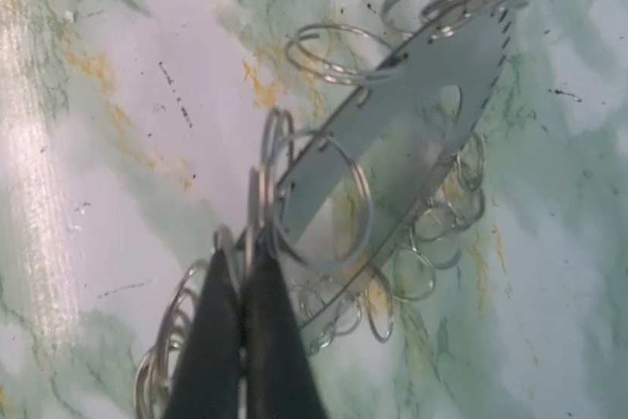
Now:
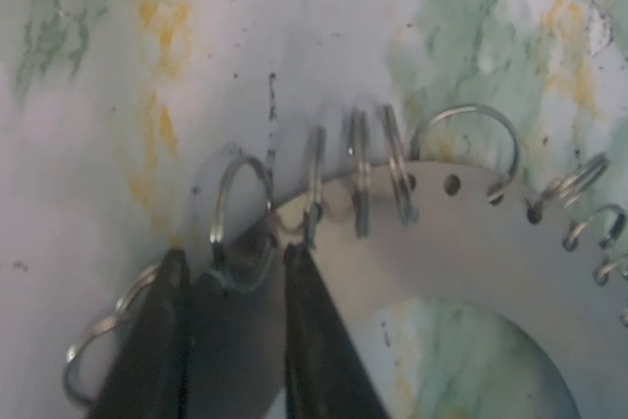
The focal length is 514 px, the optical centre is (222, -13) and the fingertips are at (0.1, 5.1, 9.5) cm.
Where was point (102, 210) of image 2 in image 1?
[111, 164]
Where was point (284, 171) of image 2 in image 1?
[189, 104]
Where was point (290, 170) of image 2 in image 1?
[193, 103]
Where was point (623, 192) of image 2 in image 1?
[416, 10]
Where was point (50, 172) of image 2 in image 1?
[79, 159]
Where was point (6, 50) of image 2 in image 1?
[35, 117]
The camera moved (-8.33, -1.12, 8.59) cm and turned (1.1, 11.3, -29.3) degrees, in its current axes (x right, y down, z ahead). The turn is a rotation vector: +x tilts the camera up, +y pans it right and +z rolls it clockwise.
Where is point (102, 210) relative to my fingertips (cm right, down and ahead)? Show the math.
Match in image 1: (111, 164)
Lens distortion: small
Without the rotation = (111, 164) rotated by (-1.1, -11.3, 29.3) degrees = (-82, 79)
Disparity in x = -82 - 102 = -184 px
Pixels from centre = -82 - 222 = -304 px
Depth = (focal length × move right - pixels from centre × move ahead) / disparity = (514 × (-8.33) - (-304) × 8.59) / (-184) = (-4281.62 - (-2611.36)) / (-184) = -1670.26 / (-184) = 9.1 cm
Right of the camera ≈ -2.1 cm
Down from the camera ≈ 3.7 cm
From the fingertips = (right, down, depth) - fingertips = (-2.1, 3.7, 9.1) - (0.1, 5.1, 9.5) = (-2.2, -1.4, -0.4) cm
Is that point where the fingertips would close? maybe
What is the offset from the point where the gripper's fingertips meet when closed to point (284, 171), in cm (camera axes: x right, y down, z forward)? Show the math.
Match in image 1: (189, 104)
Lens distortion: small
Without the rotation = (189, 104) rotated by (-1.1, -11.3, 29.3) degrees = (29, 60)
Disparity in x = 29 - 284 = -255 px
Pixels from centre = 29 - 222 = -193 px
Depth = (focal length × move right - pixels from centre × move ahead) / disparity = (514 × (-8.33) - (-193) × 8.59) / (-255) = (-4281.62 - (-1657.87)) / (-255) = -2623.75 / (-255) = 10.3 cm
Right of the camera ≈ 1.2 cm
Down from the camera ≈ 3.4 cm
From the fingertips = (right, down, depth) - fingertips = (1.2, 3.4, 10.3) - (0.1, 5.1, 9.5) = (1.1, -1.7, 0.8) cm
Is that point where the fingertips would close? maybe
